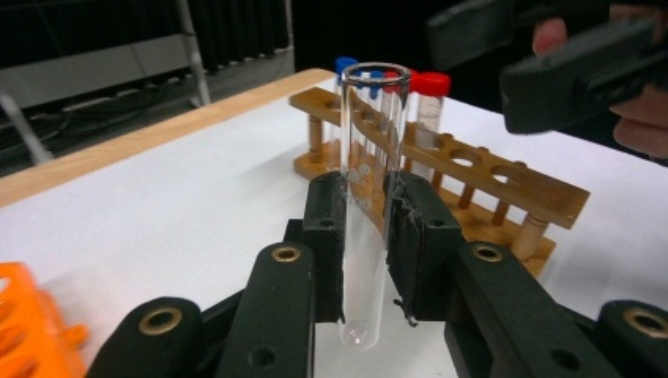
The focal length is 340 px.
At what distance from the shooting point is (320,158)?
0.35m

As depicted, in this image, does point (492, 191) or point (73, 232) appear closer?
point (492, 191)

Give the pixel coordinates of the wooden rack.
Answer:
(503, 181)

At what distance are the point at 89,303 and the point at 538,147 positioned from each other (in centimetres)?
47.1

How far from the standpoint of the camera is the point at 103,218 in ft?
1.01

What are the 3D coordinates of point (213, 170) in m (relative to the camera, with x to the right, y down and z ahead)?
(-0.129, -0.020, 0.367)

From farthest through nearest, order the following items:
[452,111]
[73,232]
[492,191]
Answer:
[452,111] → [73,232] → [492,191]

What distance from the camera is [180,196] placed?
0.33 m

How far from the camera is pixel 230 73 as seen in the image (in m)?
2.28

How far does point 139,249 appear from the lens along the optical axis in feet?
0.92

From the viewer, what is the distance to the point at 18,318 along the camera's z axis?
0.18 metres

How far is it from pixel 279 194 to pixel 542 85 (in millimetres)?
266

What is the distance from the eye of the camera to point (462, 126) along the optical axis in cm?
44.5

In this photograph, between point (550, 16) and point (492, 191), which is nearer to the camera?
point (550, 16)

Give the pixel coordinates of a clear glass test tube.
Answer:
(371,196)

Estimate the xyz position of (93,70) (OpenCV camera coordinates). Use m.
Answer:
(-1.023, -0.510, 1.443)

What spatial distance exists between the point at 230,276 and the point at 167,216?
98 mm

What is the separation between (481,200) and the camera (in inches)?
12.98

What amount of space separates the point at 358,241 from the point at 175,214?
275 millimetres
